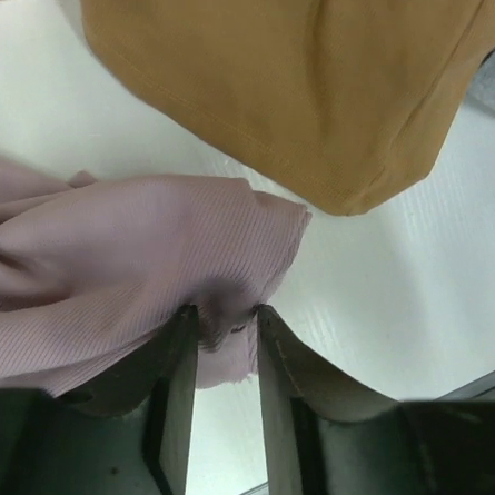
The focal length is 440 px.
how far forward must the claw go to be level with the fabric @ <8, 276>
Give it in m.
0.023 metres

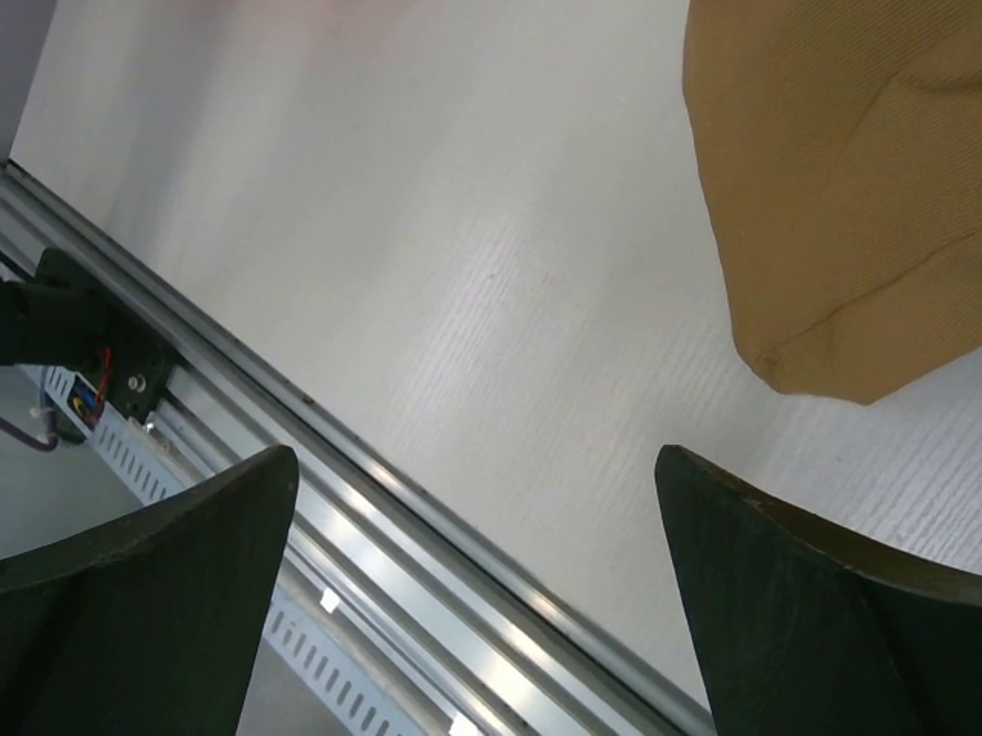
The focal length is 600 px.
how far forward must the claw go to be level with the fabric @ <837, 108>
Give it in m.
0.139 metres

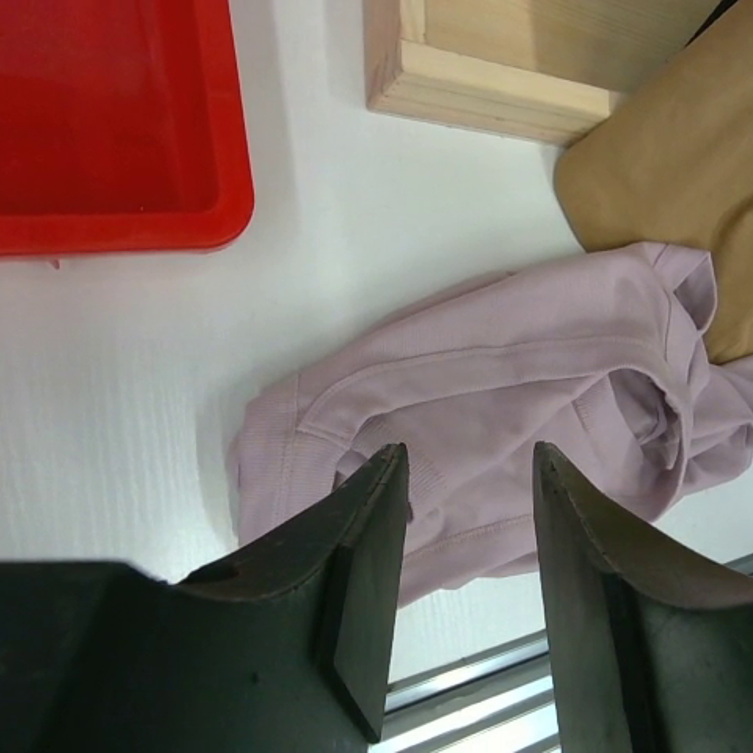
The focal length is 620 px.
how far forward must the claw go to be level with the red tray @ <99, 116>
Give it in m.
0.187 metres

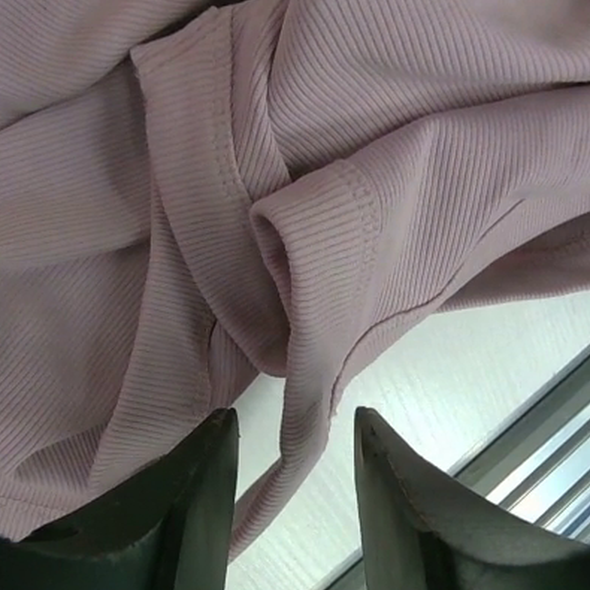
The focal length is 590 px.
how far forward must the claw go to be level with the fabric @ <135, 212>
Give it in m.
0.036 metres

